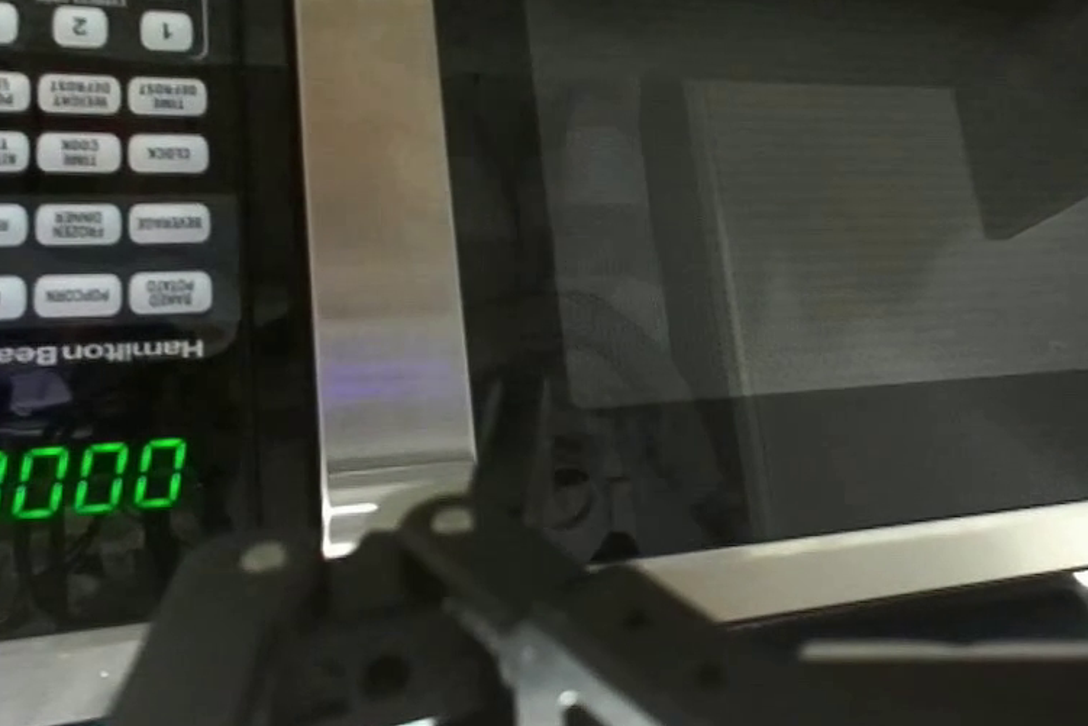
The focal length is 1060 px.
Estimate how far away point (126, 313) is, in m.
0.240
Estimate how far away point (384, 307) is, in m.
0.220
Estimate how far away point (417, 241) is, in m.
0.226
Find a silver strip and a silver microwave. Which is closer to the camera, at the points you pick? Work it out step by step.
Silver strip: at (375, 160), depth ≈ 22.9 cm
Silver microwave: at (729, 131), depth ≈ 30.6 cm
Comparison: 22.9 < 30.6
Closer to the camera: silver strip
